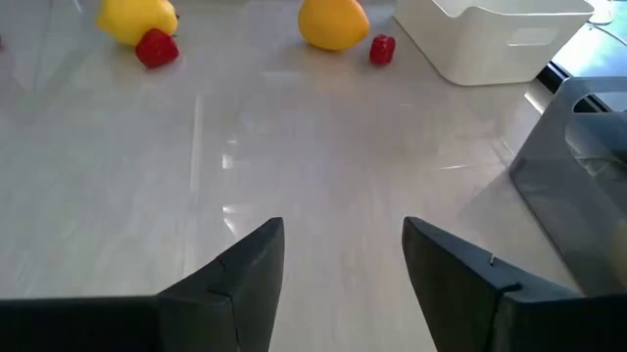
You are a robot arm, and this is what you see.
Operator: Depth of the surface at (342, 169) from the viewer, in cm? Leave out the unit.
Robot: 25.3
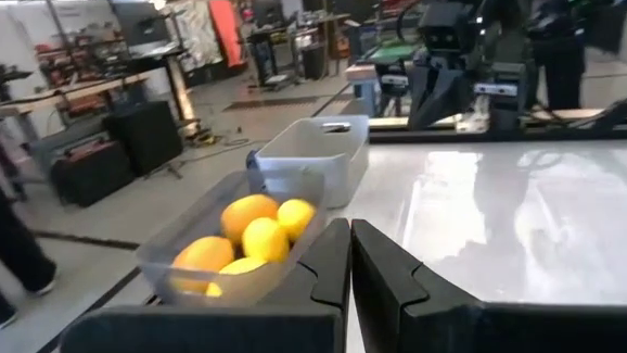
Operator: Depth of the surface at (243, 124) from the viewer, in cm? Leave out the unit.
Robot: 405.4
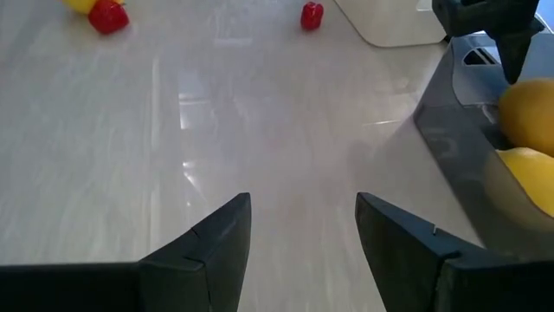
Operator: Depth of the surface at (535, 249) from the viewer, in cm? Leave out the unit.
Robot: 18.4
